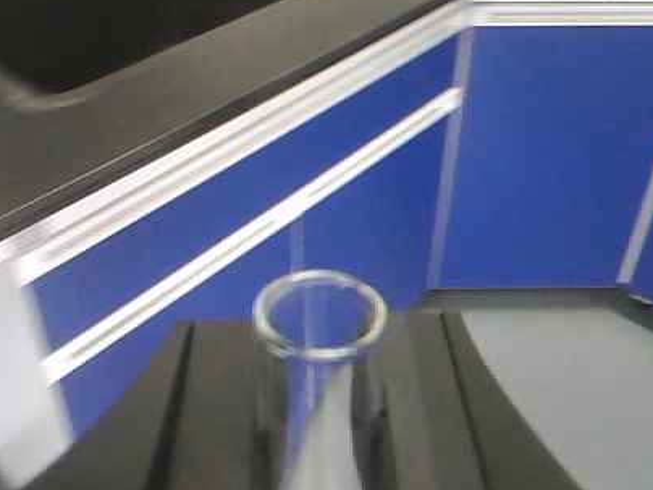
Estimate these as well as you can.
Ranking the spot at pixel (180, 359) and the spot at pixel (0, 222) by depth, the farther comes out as the spot at pixel (0, 222).
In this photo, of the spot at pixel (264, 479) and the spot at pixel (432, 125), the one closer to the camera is the spot at pixel (264, 479).
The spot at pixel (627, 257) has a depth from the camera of one hundred fifty-five centimetres.
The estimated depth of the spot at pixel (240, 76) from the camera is eighty-seven centimetres.
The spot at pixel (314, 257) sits one hundred sixteen centimetres from the camera.
